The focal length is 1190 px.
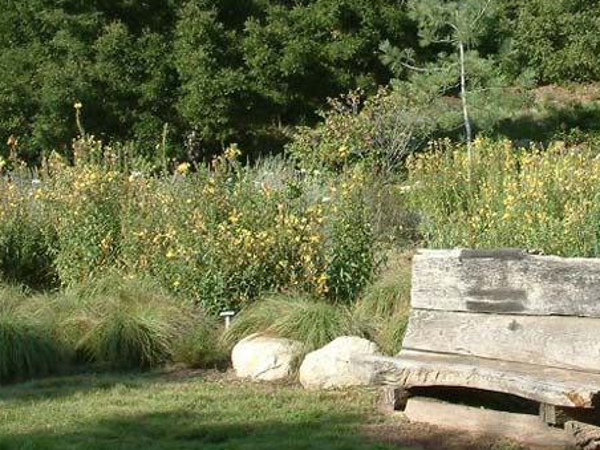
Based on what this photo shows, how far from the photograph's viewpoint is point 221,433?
6.61 m

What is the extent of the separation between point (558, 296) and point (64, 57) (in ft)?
54.2

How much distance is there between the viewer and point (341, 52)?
21.0 meters

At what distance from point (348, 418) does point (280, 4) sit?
53.7 feet

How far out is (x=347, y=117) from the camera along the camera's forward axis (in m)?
17.1

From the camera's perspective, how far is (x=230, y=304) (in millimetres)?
8894

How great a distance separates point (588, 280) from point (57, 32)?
16867mm

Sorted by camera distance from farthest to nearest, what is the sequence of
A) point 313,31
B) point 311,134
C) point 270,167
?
point 313,31
point 311,134
point 270,167

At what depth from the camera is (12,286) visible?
32.5 ft

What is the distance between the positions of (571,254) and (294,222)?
2126mm

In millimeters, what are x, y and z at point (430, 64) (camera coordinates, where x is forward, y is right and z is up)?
(21273, 2343, 2890)

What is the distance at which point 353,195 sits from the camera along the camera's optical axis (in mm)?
9434

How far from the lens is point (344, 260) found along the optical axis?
9.08 meters

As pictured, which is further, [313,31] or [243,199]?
[313,31]

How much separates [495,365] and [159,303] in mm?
3091

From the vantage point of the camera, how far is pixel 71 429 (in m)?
6.71

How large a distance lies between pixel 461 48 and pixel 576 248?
956cm

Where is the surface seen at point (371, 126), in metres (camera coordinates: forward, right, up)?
(16.18, 0.96, 1.34)

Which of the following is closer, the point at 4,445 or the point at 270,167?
the point at 4,445

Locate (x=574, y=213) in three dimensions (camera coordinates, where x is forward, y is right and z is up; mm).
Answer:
(9164, 2141, 93)

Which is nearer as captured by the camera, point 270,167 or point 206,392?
point 206,392

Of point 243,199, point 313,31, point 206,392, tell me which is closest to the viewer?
point 206,392

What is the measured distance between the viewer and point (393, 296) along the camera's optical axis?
28.3 feet
